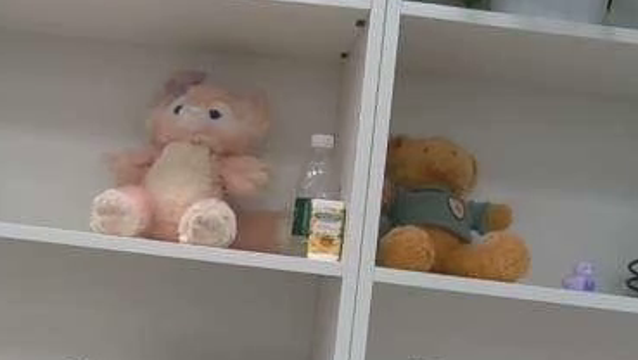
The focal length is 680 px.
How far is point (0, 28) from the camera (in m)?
1.114
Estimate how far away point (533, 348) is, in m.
1.073
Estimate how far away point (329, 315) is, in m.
0.926
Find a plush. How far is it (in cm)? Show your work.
Pixel: (177, 191)
Edges: (138, 149), (259, 191)
Apparent size = sqrt((259 - 138)^2 + (191 - 149)^2) = 128 px
Actual size: about 19.5 cm
Distance = focal length * actual size / apparent size = 680 * 19.5 / 128 = 103.6 cm
